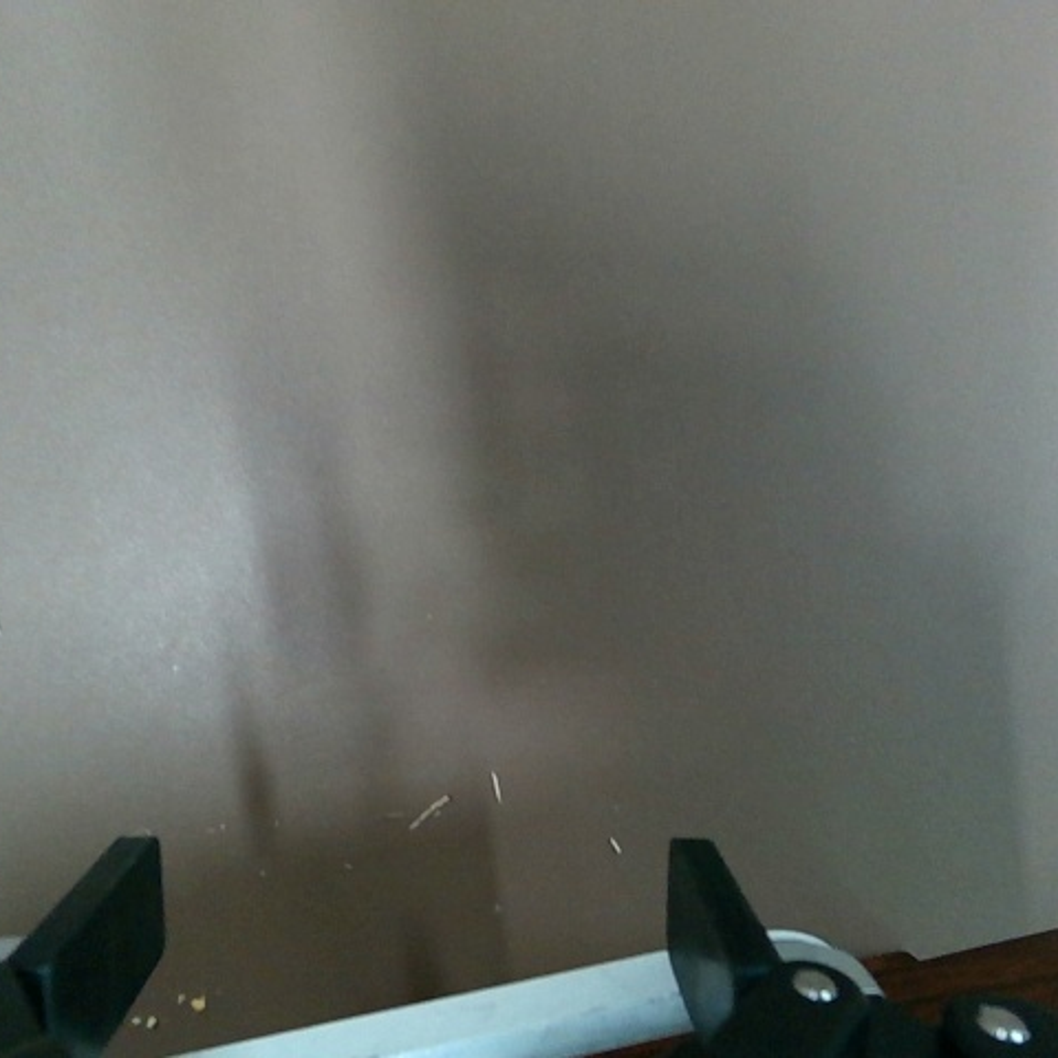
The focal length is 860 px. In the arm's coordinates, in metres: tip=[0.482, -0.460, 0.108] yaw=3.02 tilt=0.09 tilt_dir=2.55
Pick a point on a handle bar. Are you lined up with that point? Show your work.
Handle bar: pixel (483, 1017)
Spot straight below the gripper: (406, 682)
Gap right in the image ~ 0.013 m
Gap up in the image ~ -0.030 m
Image right, in the arm's axes = (cos(yaw), sin(yaw)) = (cos(3.02), sin(3.02)) = (-0.993, 0.121)
Image up, in the arm's axes = (-sin(yaw), cos(yaw)) = (-0.121, -0.993)
Move = gap right * image right + gap up * image up = 0.013 * (-0.993, 0.121) + (-0.030) * (-0.121, -0.993) = (-0.009, 0.031) m
New position = tip + move = (0.482, -0.460) + (-0.009, 0.031) = (0.473, -0.429) m
Length of the move = sqrt((-0.009)**2 + 0.031**2) = 0.032 m
Lined up (within 0.02 m)? 0.032 >= 0.02, so no
